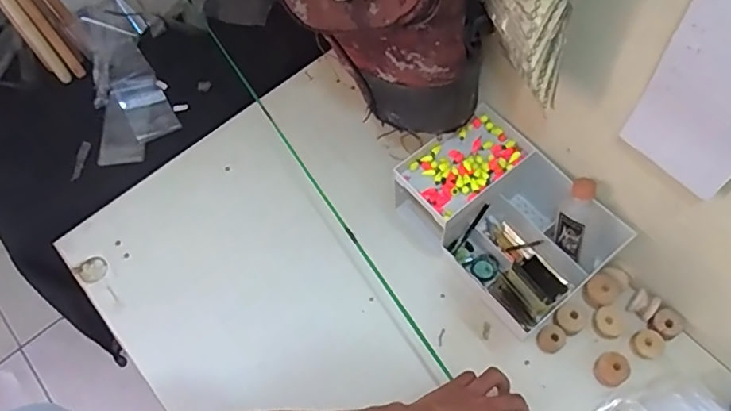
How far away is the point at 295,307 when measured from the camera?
2.270 feet

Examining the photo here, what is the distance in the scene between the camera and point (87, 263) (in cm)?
71.2

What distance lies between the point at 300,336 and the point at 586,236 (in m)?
0.348

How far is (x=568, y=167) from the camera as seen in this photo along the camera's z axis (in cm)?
62.2

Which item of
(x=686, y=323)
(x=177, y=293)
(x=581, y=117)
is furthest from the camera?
(x=177, y=293)

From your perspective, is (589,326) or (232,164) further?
(232,164)

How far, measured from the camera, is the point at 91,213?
748 mm

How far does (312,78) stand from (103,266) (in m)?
0.384

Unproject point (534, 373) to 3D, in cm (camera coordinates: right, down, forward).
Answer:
(19.0, 19.0, 63.8)

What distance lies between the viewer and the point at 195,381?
65.8 cm

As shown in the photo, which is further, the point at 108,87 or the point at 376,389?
the point at 108,87

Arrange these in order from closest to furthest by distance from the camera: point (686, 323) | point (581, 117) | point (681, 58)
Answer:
point (681, 58) < point (581, 117) < point (686, 323)

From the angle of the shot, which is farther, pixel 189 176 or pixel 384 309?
pixel 189 176

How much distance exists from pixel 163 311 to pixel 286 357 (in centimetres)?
16.6

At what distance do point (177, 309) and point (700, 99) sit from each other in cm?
59.4

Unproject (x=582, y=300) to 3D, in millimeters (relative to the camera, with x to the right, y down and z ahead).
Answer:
(251, 110, 652)

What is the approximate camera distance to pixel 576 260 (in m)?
0.638

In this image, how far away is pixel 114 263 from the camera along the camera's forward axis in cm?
71.5

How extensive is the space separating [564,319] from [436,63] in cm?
32.0

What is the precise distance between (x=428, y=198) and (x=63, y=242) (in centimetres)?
47.0

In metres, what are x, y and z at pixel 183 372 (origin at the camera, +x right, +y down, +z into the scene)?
(-0.213, 0.196, 0.661)

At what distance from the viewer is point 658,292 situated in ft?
2.083

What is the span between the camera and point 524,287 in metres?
0.656
